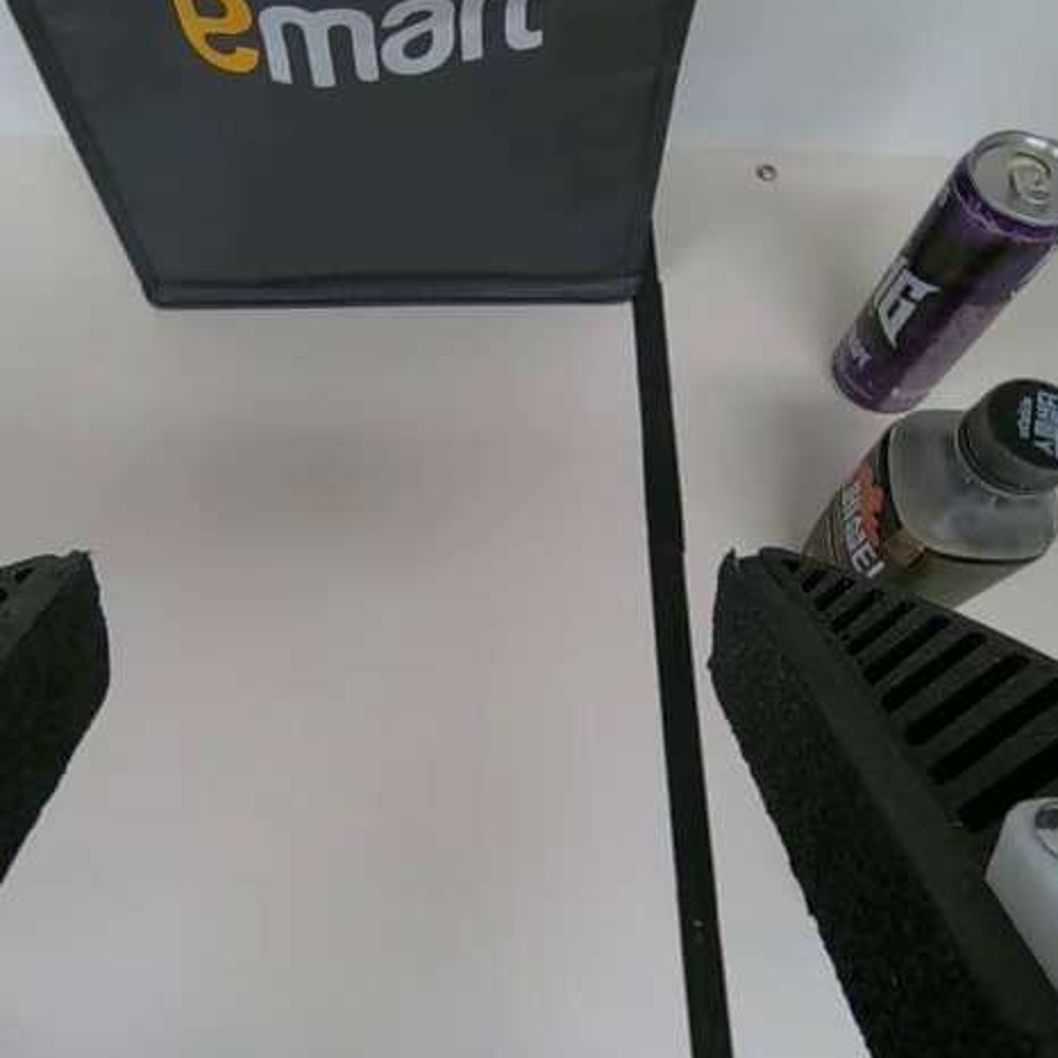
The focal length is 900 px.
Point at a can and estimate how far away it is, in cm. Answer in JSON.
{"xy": [1020, 191], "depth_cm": 38.0}
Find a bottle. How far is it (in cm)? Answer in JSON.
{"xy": [950, 507], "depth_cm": 33.9}
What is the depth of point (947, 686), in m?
0.082
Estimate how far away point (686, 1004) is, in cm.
38.1
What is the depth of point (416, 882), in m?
0.399
